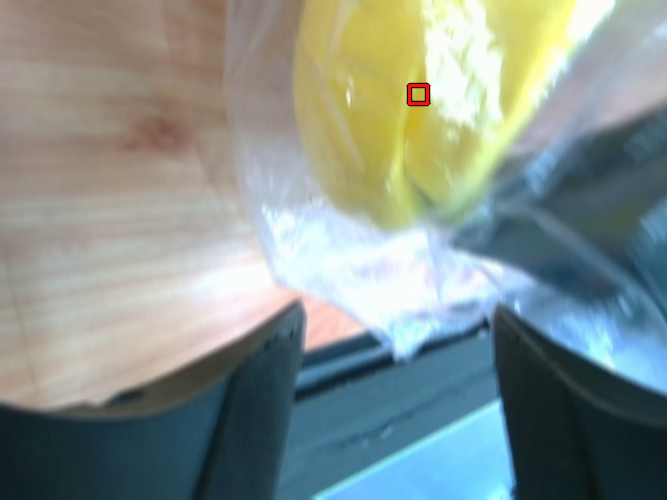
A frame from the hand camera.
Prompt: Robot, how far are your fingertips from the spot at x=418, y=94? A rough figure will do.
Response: 71 millimeters

